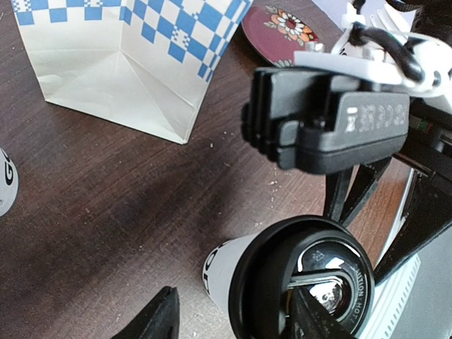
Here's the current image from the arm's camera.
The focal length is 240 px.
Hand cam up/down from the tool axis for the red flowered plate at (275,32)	up
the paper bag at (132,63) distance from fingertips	168 mm
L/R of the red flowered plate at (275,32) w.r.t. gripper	right
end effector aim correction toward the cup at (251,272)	right: 7 mm, up: 6 mm
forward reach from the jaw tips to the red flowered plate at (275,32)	320 mm
